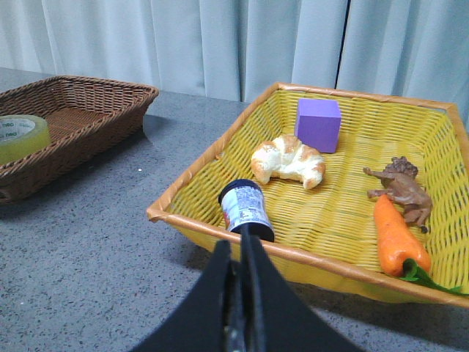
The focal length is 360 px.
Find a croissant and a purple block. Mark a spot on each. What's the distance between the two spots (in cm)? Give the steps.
Croissant: pixel (287, 162), depth ≈ 47.1 cm
Purple block: pixel (319, 125), depth ≈ 51.9 cm
Difference across the image ≈ 7.5 cm
Depth difference = 51.9 - 47.1 = 4.8 cm
Total distance = √(difference across the image² + depth difference²) = √(7.5² + 4.8²) = 8.9 cm
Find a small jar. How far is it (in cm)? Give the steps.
Location: (247, 209)
Edge pixels: (225, 219), (264, 207)
Span in pixels = √((264 - 225)² + (219 - 207)²) = 41 px
Real span ≈ 4.1 cm
Depth = focal length · real span / span in pixels = 360 · 4.1 / 41 = 36.0 cm
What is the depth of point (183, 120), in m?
0.688
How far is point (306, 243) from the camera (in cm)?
38.0
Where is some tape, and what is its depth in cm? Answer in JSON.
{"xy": [22, 135], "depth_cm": 47.3}
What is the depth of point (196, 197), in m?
0.389
